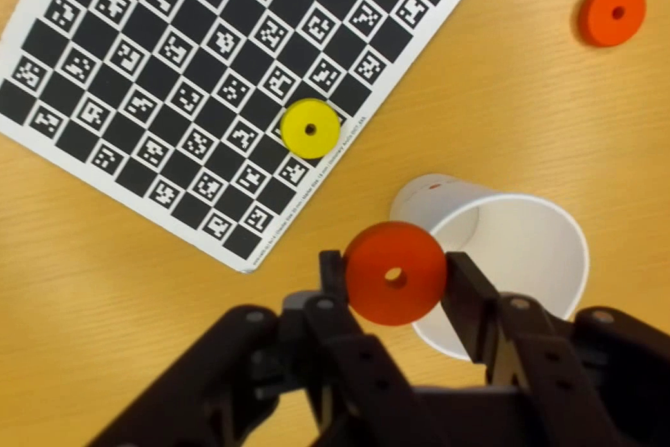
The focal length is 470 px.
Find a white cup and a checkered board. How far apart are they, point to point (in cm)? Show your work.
White cup: at (520, 236), depth ~ 27.3 cm
Checkered board: at (145, 75), depth ~ 27.9 cm
Gap across the image ~ 23.9 cm
Depth gap = 27.9 - 27.3 = 0.6 cm
Distance = sqrt(gap across the image**2 + depth gap**2) = sqrt(23.9**2 + 0.6**2) = 23.9 cm
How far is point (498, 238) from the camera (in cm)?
29.8
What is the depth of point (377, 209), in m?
0.328
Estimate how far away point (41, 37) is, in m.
0.267
